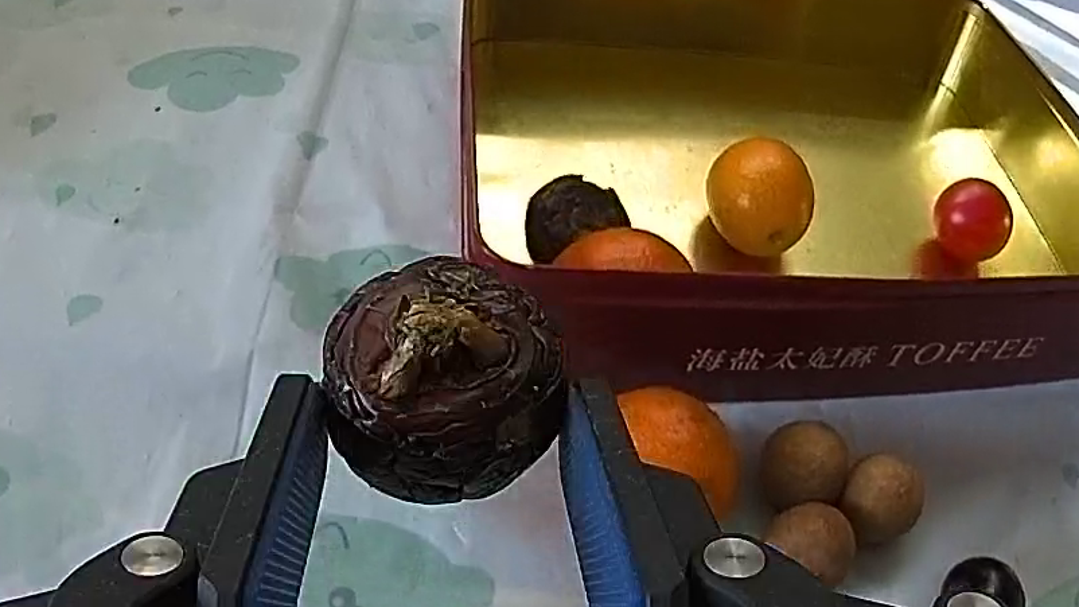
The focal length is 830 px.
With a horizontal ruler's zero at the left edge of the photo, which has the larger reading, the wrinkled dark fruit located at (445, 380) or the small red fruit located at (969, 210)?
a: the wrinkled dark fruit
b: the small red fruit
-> b: the small red fruit
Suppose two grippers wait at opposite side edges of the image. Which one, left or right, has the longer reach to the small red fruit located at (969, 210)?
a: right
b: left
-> b: left
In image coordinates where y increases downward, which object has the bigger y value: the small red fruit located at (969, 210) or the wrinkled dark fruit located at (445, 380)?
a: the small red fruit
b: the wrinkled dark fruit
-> b: the wrinkled dark fruit
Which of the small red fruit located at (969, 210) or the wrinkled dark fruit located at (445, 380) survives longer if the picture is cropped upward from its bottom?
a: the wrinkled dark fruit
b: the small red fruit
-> b: the small red fruit
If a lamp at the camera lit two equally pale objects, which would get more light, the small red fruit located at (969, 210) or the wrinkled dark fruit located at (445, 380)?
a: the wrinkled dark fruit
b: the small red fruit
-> a: the wrinkled dark fruit
